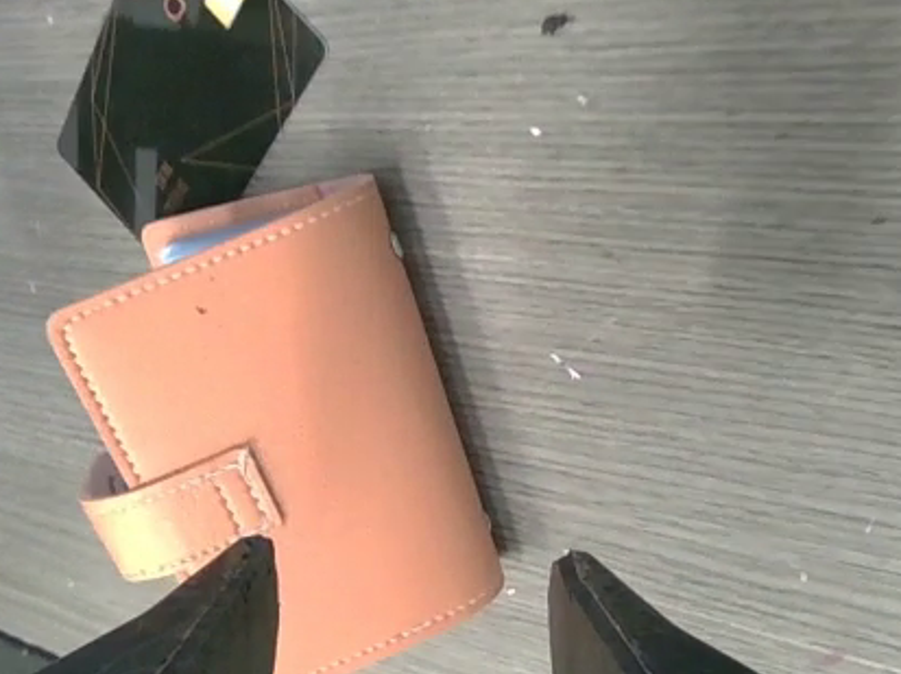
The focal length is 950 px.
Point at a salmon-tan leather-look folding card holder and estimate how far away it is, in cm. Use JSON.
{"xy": [249, 360], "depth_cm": 20.1}
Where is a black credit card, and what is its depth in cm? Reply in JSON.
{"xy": [203, 66], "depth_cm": 22.3}
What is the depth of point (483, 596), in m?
0.235
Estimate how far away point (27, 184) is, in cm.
27.4
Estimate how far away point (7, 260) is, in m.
0.295
